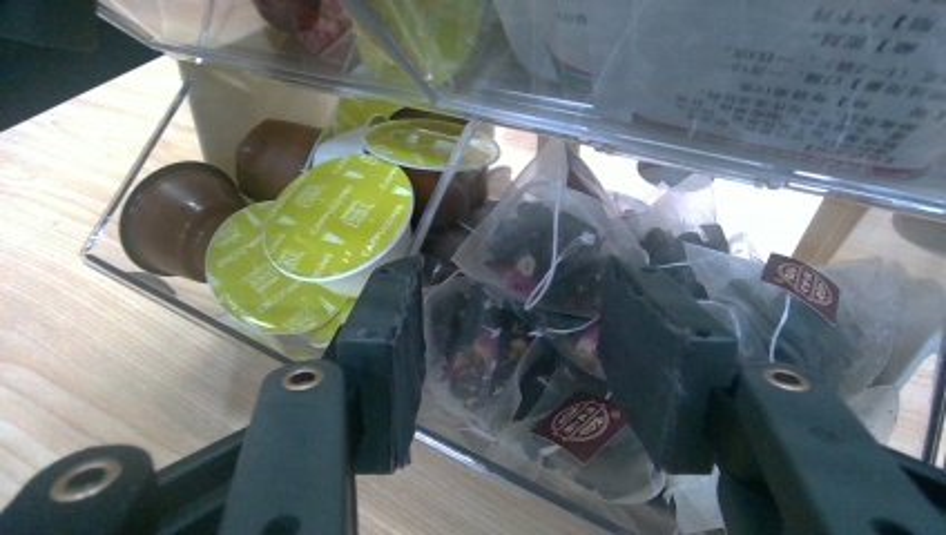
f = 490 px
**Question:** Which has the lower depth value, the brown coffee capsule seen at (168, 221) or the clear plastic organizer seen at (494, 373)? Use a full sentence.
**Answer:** Comparing the brown coffee capsule seen at (168, 221) with the clear plastic organizer seen at (494, 373), the nearer to the camera is the clear plastic organizer.

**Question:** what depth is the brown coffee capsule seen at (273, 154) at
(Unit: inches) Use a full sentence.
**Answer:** The image puts the brown coffee capsule seen at (273, 154) at a depth of 8.2 inches.

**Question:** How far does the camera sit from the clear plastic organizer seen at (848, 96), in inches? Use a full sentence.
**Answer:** From the lens, the clear plastic organizer seen at (848, 96) is about 3.2 inches away.

